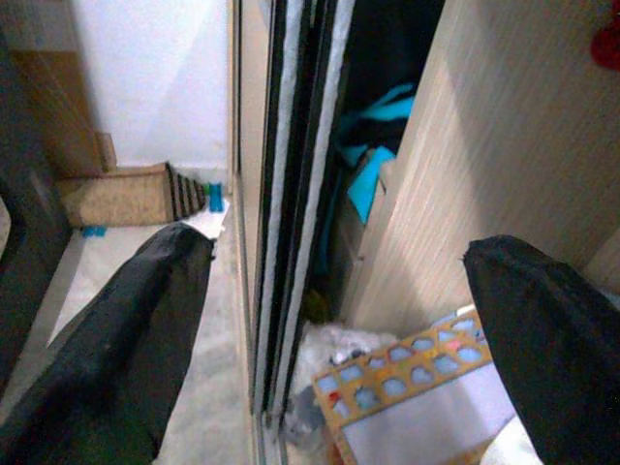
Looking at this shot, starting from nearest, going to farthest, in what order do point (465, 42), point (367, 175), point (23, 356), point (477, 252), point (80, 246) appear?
point (477, 252)
point (465, 42)
point (367, 175)
point (23, 356)
point (80, 246)

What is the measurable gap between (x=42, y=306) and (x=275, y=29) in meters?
0.901

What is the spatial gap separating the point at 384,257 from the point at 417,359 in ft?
0.488

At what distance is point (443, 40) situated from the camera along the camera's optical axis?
0.335 m

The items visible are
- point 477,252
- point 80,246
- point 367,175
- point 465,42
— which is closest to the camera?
point 477,252

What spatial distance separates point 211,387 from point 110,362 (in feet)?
2.781

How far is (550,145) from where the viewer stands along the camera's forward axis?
43.5 centimetres

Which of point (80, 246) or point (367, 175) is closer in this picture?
point (367, 175)

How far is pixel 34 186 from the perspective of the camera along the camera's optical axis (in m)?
0.886

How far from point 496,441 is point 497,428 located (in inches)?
0.72

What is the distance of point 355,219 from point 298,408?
307mm

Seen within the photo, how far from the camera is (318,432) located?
0.577 metres

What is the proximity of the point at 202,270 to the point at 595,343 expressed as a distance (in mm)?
78

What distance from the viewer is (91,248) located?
104.8cm

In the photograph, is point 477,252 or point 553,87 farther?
point 553,87

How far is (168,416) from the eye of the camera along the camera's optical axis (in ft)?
0.247

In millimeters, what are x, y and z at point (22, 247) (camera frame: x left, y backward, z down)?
(616, -837, 41)

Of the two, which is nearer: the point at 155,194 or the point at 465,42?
the point at 465,42

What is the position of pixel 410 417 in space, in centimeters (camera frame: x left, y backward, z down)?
(-11.2, -44.5, 21.4)

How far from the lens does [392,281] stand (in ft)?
1.742

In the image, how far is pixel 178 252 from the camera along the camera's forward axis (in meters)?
0.079

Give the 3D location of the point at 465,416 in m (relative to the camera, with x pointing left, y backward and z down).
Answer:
(-0.169, -0.428, 0.205)

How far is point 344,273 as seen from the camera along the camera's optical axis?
1.902 ft
